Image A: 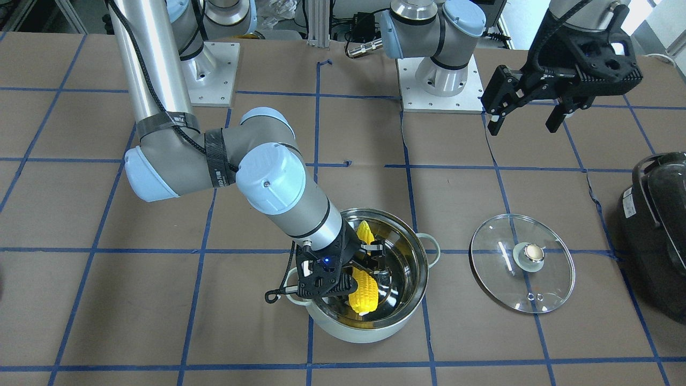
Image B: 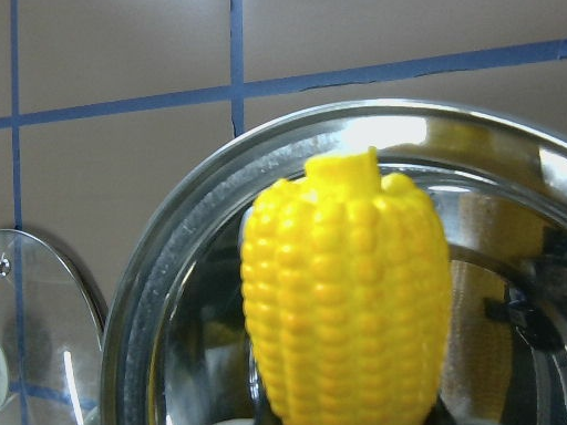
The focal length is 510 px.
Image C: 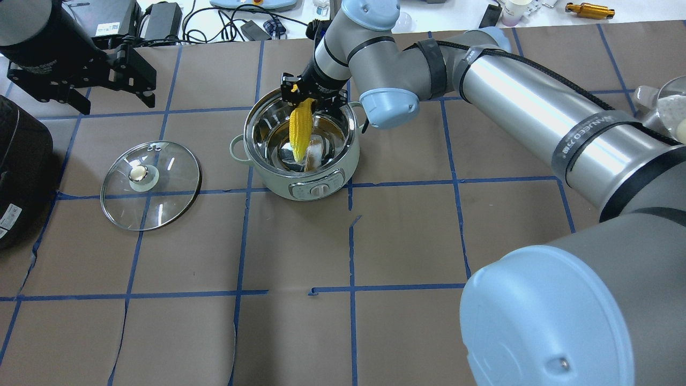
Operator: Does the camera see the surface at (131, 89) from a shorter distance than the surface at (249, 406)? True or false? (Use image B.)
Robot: False
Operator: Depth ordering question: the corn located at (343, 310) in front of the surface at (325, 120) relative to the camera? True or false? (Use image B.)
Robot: True
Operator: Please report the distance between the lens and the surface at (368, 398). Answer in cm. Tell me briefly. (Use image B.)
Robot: 12.4cm from the camera.
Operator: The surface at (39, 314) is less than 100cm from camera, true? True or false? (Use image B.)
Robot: True
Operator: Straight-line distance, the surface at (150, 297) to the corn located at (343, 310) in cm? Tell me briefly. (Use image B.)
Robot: About 12.0cm apart.
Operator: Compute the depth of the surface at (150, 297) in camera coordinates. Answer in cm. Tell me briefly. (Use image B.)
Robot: Around 21.6cm.
